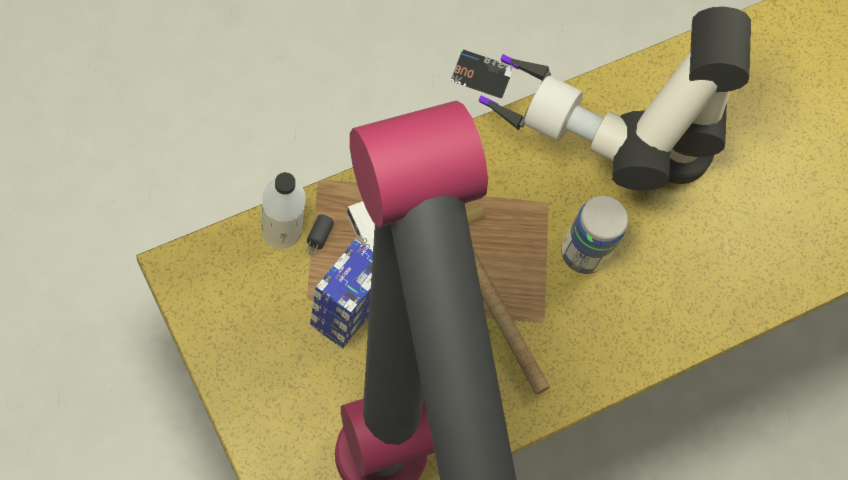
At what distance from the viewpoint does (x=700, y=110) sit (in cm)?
221.5

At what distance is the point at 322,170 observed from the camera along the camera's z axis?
3113 millimetres

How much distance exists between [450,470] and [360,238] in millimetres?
853

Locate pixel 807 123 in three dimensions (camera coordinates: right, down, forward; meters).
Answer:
(0.646, -0.196, 2.550)

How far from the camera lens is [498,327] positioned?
2350 mm

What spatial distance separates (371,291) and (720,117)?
0.817m

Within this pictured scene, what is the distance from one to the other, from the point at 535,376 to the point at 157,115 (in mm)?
1181

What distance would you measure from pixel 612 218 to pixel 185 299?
2.162ft

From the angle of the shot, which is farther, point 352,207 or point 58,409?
point 58,409

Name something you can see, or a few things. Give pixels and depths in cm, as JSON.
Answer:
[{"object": "jar", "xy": [594, 234], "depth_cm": 226.3}, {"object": "box", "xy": [344, 295], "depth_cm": 215.5}]

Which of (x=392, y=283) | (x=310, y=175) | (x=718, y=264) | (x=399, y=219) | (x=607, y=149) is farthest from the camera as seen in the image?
(x=310, y=175)

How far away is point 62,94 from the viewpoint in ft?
10.195

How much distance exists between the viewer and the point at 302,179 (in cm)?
310.0

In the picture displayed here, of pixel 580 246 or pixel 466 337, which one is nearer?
pixel 466 337

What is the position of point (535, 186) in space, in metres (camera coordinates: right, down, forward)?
(0.180, -0.086, 2.447)

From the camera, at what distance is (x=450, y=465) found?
1543 mm

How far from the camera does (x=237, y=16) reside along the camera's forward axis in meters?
3.222

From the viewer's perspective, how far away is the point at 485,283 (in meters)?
2.346
